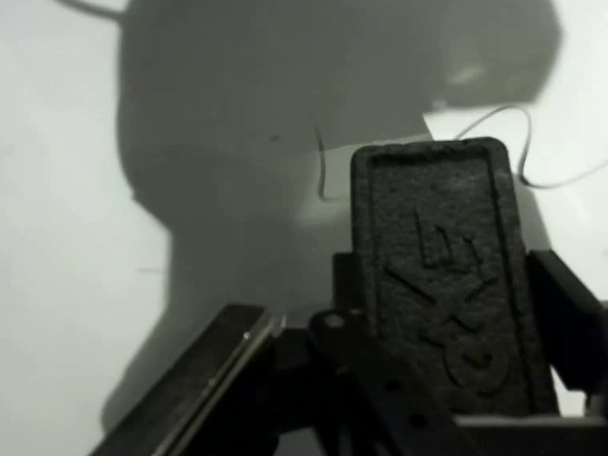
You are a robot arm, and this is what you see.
the short stroke at pixel (321, 167) camera distance: 30.0 cm
camera-to-point (380, 448) distance: 8.5 cm
distance from camera to point (150, 128): 33.3 cm
range to point (411, 224): 16.4 cm
lens-to-point (10, 192) distance: 31.5 cm
point (214, 211) camera range: 29.1 cm
sensor-to-point (241, 209) distance: 29.0 cm
